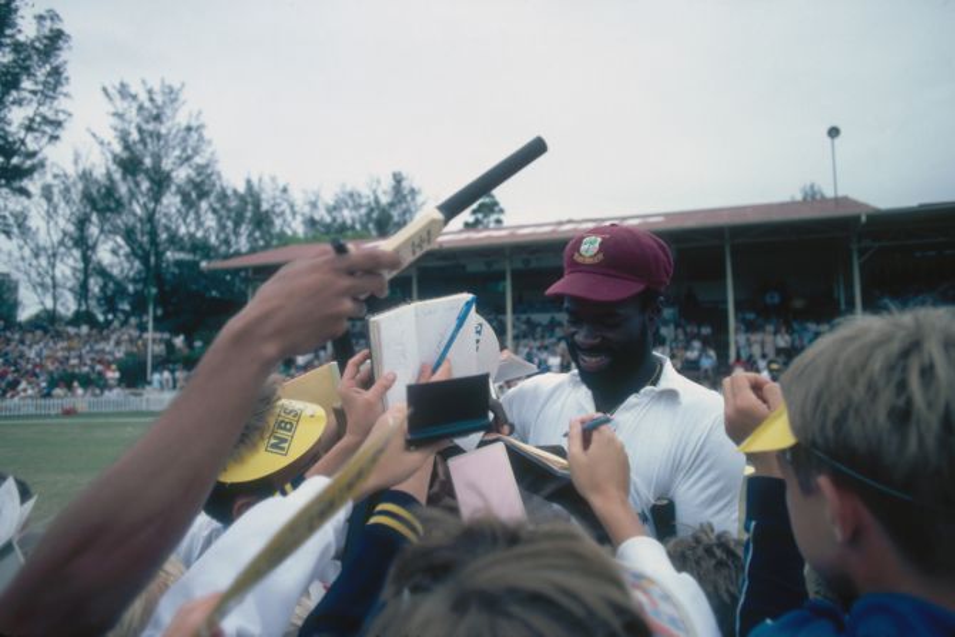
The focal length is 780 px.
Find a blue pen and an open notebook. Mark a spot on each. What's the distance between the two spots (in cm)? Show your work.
Blue pen: pixel (455, 332), depth: about 116.2 cm
Open notebook: pixel (428, 341), depth: about 113.2 cm
Difference in the image plane: about 4.0 cm
Depth difference = 116.2 - 113.2 = 3.0 cm
Distance = sqrt(difference in the image plane^2 + depth difference^2) = sqrt(4.0^2 + 3.0^2) = 5.0 cm
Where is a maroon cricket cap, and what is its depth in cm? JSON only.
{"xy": [613, 264], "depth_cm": 159.7}
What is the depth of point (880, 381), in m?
0.897
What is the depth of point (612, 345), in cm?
165.4
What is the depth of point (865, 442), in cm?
88.6
